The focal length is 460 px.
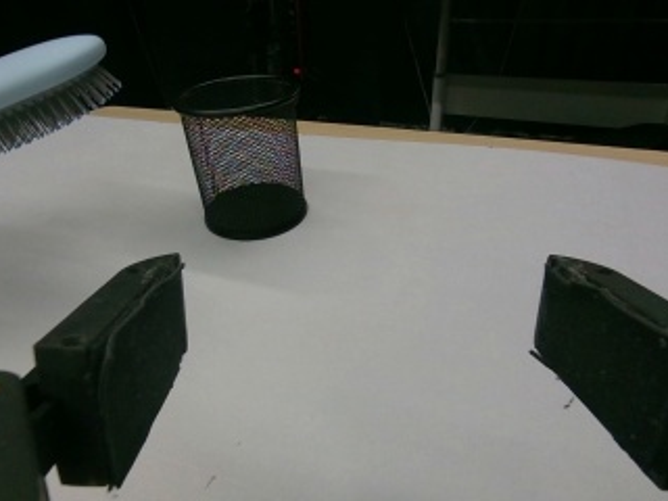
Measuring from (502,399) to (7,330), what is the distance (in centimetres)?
28.3

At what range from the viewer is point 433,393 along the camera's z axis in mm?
222

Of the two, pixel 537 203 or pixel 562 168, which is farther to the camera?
pixel 562 168

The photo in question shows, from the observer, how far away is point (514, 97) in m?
1.649

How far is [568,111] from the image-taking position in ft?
5.294

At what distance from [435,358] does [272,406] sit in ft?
0.287

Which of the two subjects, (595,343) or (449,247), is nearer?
(595,343)

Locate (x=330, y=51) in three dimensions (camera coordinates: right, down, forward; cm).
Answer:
(-1.3, -80.1, 181.8)

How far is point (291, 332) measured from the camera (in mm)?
259

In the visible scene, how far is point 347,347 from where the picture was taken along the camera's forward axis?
0.814 feet

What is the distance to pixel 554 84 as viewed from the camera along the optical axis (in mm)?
1593

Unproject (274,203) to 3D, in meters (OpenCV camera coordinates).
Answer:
(-0.043, -0.034, 0.330)

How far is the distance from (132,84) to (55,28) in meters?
0.271

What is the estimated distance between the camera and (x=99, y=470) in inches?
2.49

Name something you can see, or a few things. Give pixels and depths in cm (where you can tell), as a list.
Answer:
- hairbrush [5,94]: 23.9 cm
- mesh cup [245,157]

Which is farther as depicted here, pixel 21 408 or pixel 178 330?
pixel 178 330

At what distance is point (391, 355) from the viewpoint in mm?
242

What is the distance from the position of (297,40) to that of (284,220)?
5.519 ft
